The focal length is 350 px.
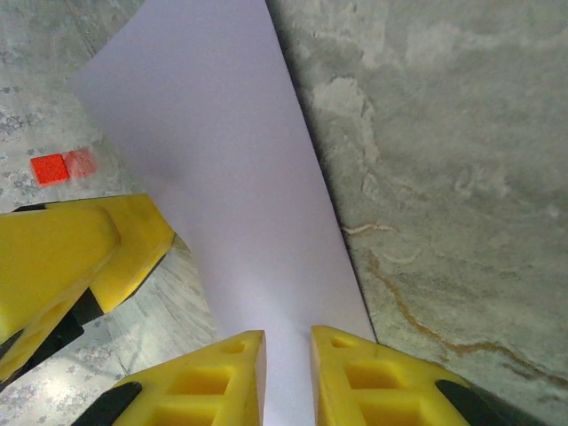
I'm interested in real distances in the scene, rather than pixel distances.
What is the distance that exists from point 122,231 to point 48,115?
12.69 inches

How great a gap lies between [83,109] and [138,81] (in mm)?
139

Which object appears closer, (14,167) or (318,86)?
(318,86)

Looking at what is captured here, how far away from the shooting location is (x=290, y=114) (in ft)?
0.243

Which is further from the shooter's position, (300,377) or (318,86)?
(300,377)

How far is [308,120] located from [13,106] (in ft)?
2.474

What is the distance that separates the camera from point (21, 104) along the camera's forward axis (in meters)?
0.589

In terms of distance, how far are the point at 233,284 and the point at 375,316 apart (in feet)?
0.197

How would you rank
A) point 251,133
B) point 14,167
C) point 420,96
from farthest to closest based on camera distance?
1. point 14,167
2. point 251,133
3. point 420,96

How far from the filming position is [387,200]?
0.064m

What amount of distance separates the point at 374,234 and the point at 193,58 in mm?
69

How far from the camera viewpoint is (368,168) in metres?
0.065

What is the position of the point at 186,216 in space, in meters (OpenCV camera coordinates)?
(-0.038, 0.001, 0.134)

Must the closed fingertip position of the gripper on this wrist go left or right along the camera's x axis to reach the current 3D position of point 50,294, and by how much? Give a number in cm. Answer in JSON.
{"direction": "left", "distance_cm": 6.5}

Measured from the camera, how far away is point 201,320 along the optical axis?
17.9 cm

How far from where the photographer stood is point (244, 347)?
0.261 ft

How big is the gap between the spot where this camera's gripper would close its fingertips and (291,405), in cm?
4.1

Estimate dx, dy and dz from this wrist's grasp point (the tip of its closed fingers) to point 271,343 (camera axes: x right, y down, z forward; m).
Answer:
(-0.006, 0.008, 0.022)

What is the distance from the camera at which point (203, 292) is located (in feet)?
0.516

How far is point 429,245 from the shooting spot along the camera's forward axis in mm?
60

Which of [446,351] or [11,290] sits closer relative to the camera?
[446,351]

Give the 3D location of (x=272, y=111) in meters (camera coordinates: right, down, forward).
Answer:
(-0.003, -0.023, 0.078)

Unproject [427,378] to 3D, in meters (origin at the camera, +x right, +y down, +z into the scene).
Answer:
(0.027, 0.031, 0.064)

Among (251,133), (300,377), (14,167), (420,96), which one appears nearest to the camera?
(420,96)

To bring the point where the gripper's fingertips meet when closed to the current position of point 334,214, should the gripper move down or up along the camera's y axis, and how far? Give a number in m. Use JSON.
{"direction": "up", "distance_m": 0.035}

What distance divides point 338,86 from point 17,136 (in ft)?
2.453

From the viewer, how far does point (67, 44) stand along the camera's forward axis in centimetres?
21.3
